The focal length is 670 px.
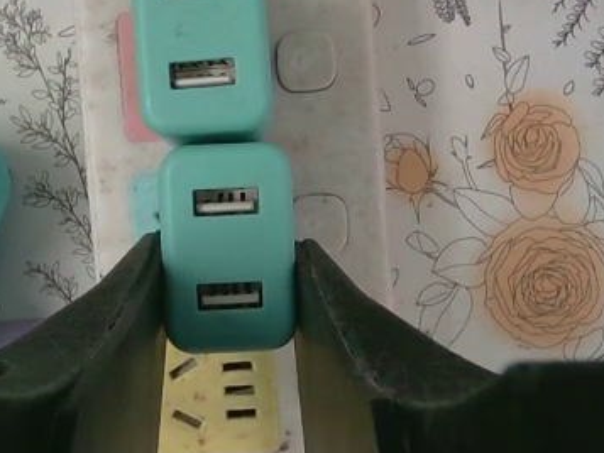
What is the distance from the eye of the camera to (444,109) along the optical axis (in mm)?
203

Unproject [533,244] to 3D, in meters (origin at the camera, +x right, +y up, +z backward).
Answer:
(0.070, -0.005, -0.210)

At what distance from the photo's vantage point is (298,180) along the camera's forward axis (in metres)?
0.172

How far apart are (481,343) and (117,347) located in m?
0.150

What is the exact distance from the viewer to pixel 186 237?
0.406 feet

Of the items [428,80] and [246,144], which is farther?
[428,80]

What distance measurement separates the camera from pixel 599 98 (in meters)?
0.206

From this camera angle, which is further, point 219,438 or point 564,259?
point 564,259

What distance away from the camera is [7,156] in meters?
0.196

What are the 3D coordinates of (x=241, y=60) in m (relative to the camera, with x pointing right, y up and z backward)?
(-0.011, 0.031, -0.121)

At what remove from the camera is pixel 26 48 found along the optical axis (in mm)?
192

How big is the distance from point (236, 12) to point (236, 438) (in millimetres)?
112

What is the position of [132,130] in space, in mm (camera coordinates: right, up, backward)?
(-44, 25, -168)

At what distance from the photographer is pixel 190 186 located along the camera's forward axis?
0.123 metres

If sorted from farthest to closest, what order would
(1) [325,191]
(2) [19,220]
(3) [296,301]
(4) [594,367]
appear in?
1. (2) [19,220]
2. (1) [325,191]
3. (3) [296,301]
4. (4) [594,367]

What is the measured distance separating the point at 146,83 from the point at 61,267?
0.100 m

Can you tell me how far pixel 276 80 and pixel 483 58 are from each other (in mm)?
71

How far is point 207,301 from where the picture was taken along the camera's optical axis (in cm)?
12.7

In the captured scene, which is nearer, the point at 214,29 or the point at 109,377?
the point at 109,377

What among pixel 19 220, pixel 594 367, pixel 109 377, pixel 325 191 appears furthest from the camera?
pixel 19 220

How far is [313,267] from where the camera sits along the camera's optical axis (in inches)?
4.75

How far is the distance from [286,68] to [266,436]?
3.77 inches

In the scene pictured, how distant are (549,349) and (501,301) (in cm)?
2.1
